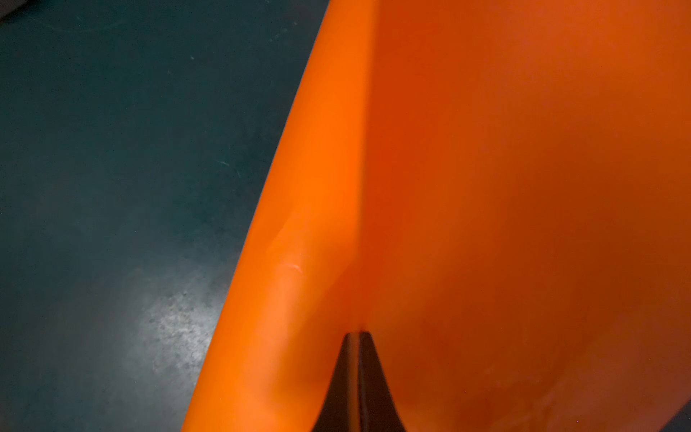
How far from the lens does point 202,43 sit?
144mm

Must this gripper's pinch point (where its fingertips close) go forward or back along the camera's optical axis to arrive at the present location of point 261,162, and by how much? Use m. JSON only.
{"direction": "forward", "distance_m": 0.048}

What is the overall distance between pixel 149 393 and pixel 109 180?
0.109m

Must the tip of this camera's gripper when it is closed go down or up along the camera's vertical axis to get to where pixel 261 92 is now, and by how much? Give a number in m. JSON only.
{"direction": "up", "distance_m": 0.117}

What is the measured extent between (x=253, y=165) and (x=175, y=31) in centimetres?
8.8

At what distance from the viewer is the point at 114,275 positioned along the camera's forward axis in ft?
0.423

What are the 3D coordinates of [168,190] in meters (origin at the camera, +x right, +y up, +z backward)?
(-0.104, 0.010, -0.135)

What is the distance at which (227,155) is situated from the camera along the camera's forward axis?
14.1 centimetres

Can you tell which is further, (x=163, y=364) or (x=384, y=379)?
(x=163, y=364)

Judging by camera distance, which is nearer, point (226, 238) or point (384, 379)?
point (384, 379)

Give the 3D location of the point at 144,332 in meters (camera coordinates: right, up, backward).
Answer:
(-0.112, -0.061, -0.129)

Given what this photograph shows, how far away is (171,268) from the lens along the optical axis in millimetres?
133

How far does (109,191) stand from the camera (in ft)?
0.432

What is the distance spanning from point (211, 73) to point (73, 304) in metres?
0.137

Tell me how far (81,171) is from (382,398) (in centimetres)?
18.1

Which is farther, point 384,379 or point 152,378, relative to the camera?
point 152,378

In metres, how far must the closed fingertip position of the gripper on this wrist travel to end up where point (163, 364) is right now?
0.109

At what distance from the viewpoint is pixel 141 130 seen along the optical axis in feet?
0.447

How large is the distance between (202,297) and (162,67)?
0.126m

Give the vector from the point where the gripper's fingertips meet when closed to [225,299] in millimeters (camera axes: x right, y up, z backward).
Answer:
(-70, 4, -40)

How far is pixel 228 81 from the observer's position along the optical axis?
0.472 feet

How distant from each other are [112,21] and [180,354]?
7.08 inches

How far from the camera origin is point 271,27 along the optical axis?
0.150 meters

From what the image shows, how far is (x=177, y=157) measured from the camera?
0.450 feet

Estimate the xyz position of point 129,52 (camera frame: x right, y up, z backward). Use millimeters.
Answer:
(-129, 84, -139)
